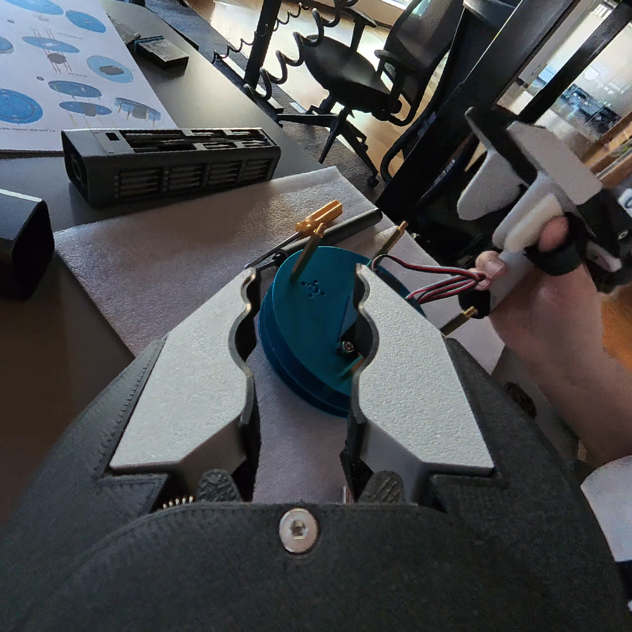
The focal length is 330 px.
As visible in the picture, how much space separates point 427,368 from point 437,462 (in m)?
0.025

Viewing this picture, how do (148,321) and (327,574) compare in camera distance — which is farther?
(148,321)

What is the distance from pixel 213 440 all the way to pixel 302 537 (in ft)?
0.082

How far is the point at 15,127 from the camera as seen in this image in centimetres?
23.4

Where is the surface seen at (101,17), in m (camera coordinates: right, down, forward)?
(-0.244, -0.340, 0.353)

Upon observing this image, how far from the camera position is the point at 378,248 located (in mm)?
352

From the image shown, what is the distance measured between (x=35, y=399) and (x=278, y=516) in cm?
16.6

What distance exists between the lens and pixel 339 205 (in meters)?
0.334

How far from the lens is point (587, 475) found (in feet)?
1.011

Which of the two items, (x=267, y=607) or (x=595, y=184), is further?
(x=595, y=184)

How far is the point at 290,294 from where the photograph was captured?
7.93 inches

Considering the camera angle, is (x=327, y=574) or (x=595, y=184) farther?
(x=595, y=184)

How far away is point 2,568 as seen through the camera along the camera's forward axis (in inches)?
2.00

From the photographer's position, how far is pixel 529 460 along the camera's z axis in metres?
0.066

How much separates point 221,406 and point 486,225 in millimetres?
1030

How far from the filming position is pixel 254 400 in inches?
3.09

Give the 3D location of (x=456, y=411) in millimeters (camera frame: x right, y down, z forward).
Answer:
(31, 21, 75)

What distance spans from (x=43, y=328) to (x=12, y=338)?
1.3 centimetres

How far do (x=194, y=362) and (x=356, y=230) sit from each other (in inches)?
10.78

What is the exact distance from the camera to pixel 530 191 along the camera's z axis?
7.88 inches

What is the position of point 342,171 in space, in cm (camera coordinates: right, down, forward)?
(15.1, -84.6, 189.5)
